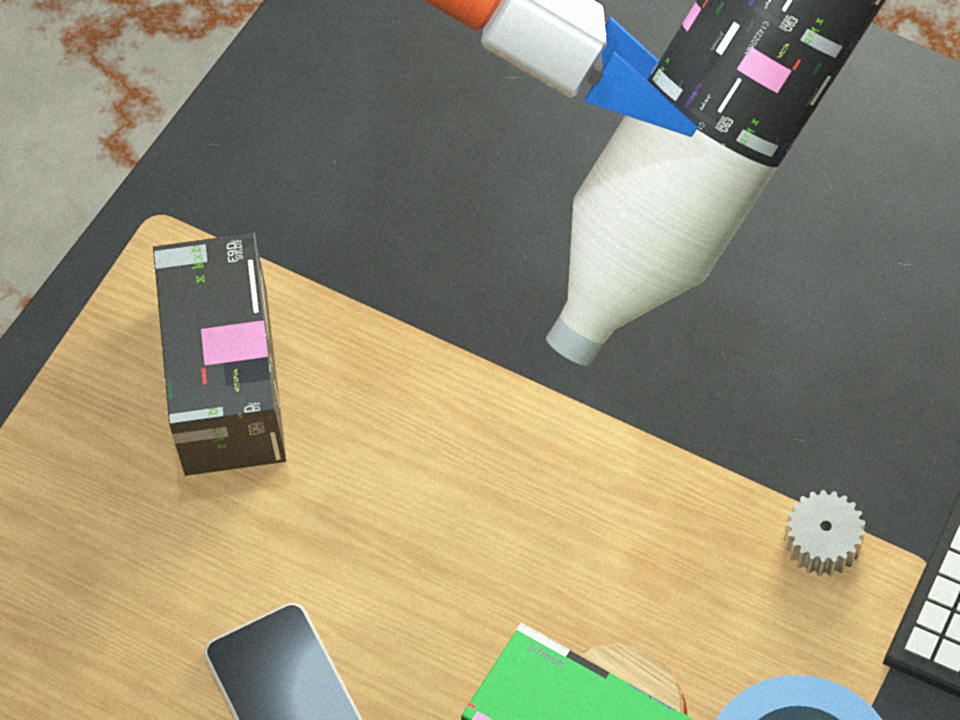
The camera is separated from the gear @ (824, 533) by 1.56 metres.
The box @ (218, 354) appears at a camera distance of 1.57 metres.
The estimated depth of the surface at (238, 663) from the camera is 1.55 metres.
The distance from the camera to the surface at (866, 455) minus the distance to the bottle @ (708, 177) comes out to 0.26 metres.
The offset in depth of the surface at (33, 430) relative to the surface at (676, 249) is 0.27 metres.
The surface at (729, 217) is at a depth of 1.38 metres.
